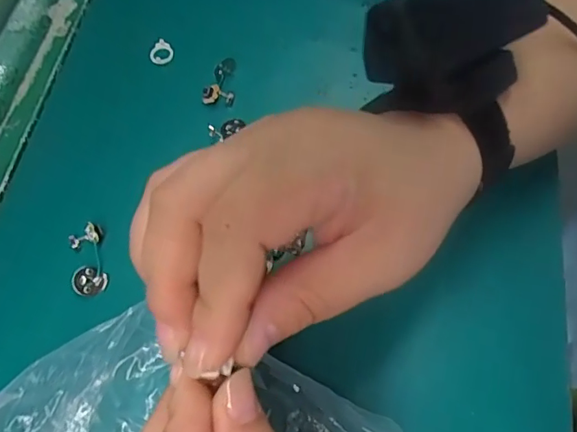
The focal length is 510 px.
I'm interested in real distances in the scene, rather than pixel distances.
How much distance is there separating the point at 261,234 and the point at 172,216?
29 millimetres

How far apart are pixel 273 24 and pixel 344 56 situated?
53mm

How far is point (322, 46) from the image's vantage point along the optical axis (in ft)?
1.09

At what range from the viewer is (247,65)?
1.065ft

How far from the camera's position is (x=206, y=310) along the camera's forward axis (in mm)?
142

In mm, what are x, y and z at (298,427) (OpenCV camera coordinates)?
(4, 94, 229)

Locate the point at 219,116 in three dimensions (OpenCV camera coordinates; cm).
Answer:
(-4.1, -5.9, 30.7)

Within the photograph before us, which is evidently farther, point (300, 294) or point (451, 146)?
point (451, 146)

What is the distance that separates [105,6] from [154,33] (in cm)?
4.4

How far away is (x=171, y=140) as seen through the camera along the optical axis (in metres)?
0.31

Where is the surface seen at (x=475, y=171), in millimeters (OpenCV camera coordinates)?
(73, -17, 199)

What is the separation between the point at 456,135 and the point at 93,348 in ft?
0.55

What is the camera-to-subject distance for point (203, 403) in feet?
0.47

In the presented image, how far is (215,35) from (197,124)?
6.7 cm

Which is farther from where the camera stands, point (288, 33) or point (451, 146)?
point (288, 33)

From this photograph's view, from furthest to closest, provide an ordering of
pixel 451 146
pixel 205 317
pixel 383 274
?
pixel 451 146, pixel 383 274, pixel 205 317

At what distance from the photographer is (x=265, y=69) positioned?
0.33 m

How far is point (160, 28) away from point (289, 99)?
99 mm

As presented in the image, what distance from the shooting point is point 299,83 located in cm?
31.9

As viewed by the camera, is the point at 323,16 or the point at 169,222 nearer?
the point at 169,222

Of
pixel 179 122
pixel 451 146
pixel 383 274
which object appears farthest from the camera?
pixel 179 122

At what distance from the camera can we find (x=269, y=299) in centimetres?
15.5

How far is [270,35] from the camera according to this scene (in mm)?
335
